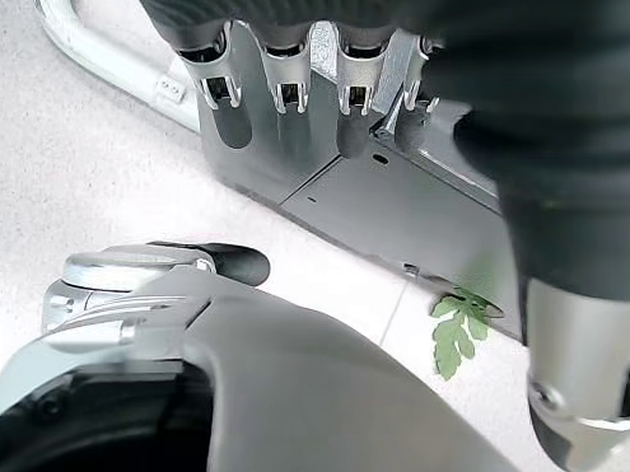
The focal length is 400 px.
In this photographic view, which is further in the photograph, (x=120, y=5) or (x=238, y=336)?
(x=120, y=5)

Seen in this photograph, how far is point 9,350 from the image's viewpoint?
1.784ft

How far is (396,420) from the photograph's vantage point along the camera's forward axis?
98 millimetres

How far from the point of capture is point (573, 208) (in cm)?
6.1

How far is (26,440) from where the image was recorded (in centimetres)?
10.2

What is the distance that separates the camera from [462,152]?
72 millimetres

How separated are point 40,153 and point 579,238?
2.210 ft

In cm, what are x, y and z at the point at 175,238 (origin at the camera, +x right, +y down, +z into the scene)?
(-20.7, 0.5, 60.8)

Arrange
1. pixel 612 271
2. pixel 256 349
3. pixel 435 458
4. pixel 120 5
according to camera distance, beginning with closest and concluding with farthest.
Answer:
pixel 612 271, pixel 435 458, pixel 256 349, pixel 120 5

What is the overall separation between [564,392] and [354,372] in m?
0.052

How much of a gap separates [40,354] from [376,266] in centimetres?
57.6

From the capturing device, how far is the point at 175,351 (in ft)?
0.419

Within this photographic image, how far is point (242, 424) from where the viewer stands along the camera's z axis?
0.292 feet

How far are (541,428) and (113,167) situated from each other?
24.63 inches

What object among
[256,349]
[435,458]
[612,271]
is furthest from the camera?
[256,349]

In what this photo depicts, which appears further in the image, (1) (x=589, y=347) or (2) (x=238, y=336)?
(2) (x=238, y=336)

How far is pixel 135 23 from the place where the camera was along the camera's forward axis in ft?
1.920

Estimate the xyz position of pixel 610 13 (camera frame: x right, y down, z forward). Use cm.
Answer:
(3.3, -2.5, 4.5)

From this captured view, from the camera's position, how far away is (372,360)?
0.387 ft

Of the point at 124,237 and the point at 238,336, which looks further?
the point at 124,237

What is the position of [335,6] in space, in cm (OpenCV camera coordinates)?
(0.4, -4.0, 7.5)

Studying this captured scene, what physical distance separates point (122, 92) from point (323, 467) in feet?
2.107

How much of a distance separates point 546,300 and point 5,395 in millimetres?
178
